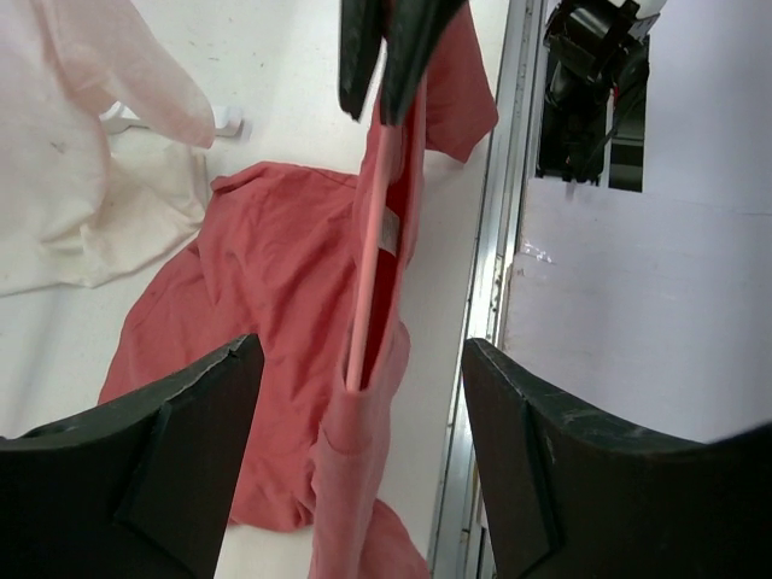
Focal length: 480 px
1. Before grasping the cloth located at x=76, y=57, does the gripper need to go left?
Yes
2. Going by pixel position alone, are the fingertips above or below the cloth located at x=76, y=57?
Below
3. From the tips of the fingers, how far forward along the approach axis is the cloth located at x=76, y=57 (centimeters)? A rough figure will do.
26 centimeters
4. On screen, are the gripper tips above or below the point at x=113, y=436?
Above
